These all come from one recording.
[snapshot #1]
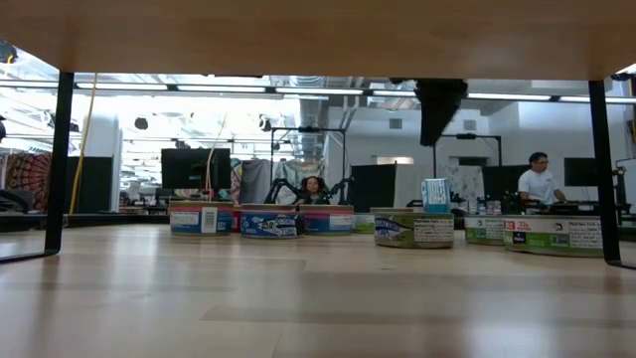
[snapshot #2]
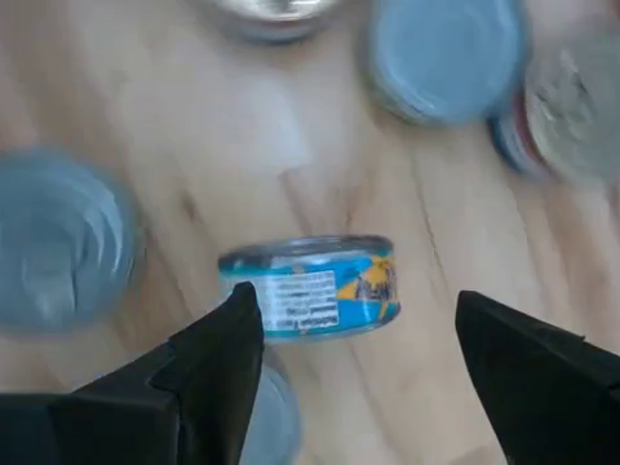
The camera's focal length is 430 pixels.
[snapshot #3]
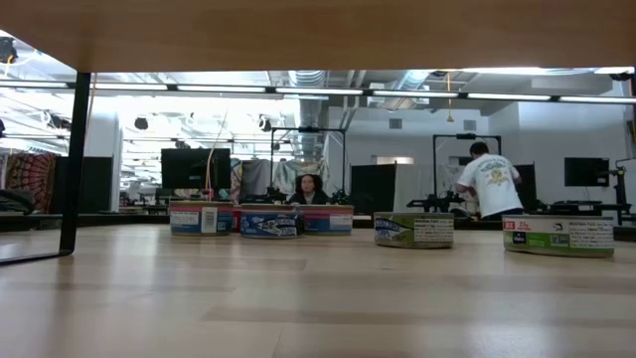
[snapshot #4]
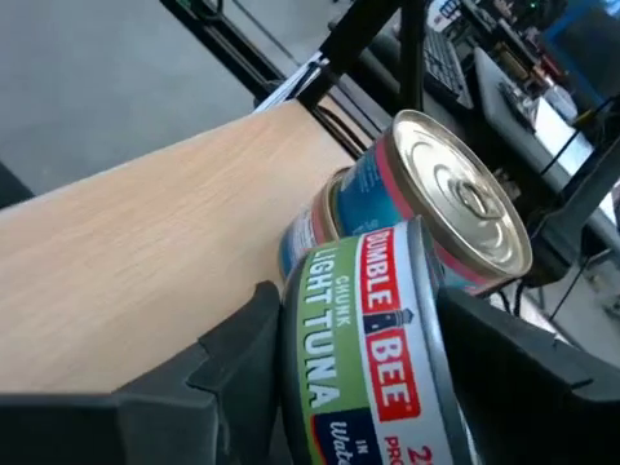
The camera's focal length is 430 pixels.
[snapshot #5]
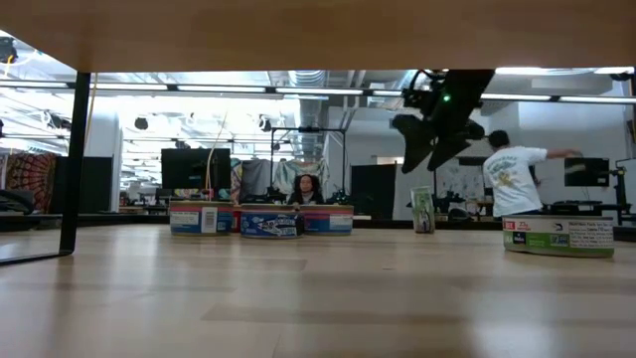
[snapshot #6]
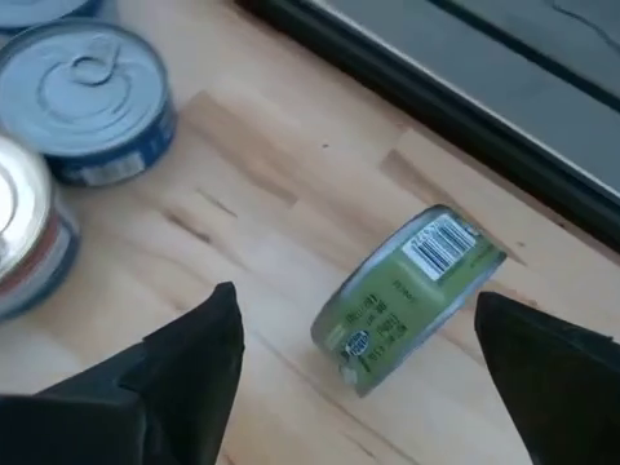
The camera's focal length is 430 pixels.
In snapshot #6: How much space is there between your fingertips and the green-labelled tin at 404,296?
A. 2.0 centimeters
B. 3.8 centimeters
B. 3.8 centimeters

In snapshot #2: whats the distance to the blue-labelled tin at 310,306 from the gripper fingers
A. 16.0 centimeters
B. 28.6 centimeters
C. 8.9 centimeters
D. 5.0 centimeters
D. 5.0 centimeters

